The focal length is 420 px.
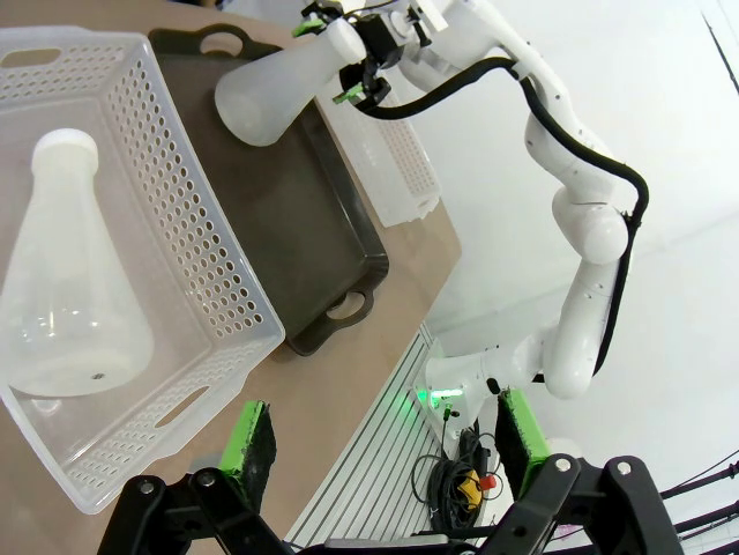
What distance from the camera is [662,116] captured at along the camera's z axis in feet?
3.92

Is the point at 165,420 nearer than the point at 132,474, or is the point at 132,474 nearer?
the point at 132,474

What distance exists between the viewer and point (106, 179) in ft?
0.96

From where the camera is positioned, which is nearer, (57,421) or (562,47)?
(57,421)

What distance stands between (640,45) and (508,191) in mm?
810

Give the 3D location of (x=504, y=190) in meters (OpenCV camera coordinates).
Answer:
(0.552, -0.379, 1.617)

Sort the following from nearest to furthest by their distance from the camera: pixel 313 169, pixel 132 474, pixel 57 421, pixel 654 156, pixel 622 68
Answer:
1. pixel 132 474
2. pixel 57 421
3. pixel 313 169
4. pixel 622 68
5. pixel 654 156

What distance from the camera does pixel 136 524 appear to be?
73 mm

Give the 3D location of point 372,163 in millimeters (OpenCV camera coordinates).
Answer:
(6, -199, 679)

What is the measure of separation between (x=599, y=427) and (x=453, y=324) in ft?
2.94

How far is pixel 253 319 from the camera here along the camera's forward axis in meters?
0.32

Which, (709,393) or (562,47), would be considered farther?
(709,393)

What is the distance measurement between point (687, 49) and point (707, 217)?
2.315 feet

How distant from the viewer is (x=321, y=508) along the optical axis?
1.946 ft

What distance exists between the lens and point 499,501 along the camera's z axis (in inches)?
43.03

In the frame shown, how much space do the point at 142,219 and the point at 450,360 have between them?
84.5 cm

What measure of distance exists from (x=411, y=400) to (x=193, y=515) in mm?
887

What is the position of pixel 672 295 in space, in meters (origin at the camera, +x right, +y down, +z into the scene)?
(1.296, 0.052, 1.452)

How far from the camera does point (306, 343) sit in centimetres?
43.3

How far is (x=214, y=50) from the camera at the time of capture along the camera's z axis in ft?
1.48

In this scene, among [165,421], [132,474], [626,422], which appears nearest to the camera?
[132,474]

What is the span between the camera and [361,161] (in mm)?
683

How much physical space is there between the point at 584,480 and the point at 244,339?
0.29 meters
